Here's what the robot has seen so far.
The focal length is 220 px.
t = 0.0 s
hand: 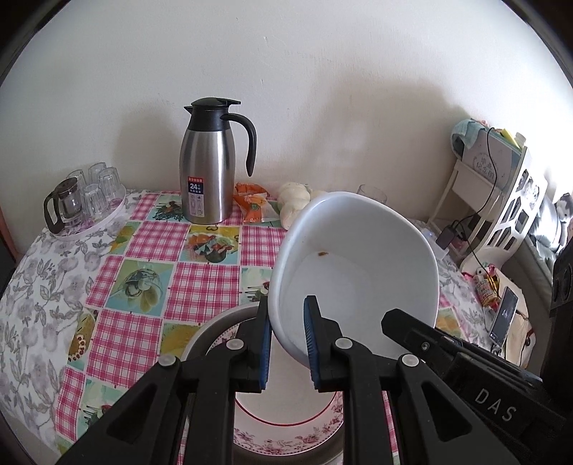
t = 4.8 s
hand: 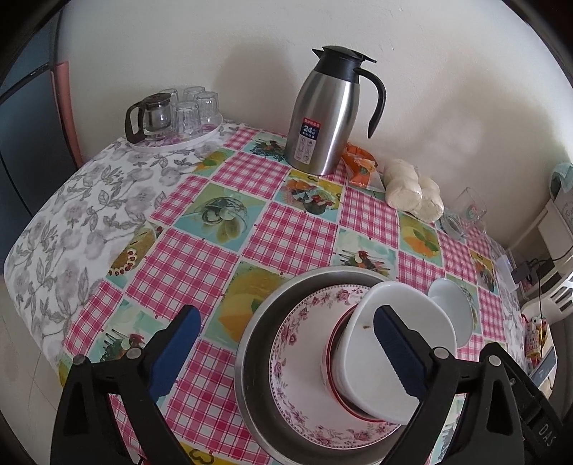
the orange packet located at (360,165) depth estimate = 17.0 in
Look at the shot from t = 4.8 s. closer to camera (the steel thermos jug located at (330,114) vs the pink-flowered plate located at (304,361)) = The pink-flowered plate
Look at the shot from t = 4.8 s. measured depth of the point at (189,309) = 3.9 in
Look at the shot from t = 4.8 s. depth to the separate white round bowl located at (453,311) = 10.6 in
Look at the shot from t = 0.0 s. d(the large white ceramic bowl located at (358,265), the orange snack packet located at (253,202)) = 14.9 in
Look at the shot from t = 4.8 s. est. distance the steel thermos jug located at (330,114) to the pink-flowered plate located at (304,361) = 15.5 in
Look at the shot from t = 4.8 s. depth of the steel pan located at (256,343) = 7.3 in
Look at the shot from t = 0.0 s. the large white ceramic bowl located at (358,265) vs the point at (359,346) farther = The large white ceramic bowl located at (358,265)
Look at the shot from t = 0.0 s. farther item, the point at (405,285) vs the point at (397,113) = The point at (397,113)
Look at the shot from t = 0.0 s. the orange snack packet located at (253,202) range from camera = 19.8 in
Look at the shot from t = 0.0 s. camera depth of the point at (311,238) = 6.1 in
